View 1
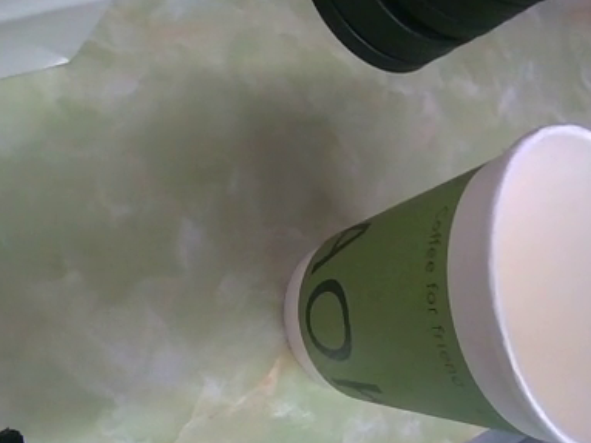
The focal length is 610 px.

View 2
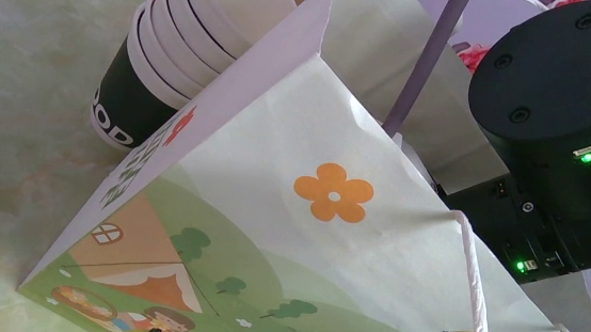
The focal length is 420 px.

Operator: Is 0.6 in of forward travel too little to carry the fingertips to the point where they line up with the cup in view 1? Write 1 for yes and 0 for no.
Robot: 1
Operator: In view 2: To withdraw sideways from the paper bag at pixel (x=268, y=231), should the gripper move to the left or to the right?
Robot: right
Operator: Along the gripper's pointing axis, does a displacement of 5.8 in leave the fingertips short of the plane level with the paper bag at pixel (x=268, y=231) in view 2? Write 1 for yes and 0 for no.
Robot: 0
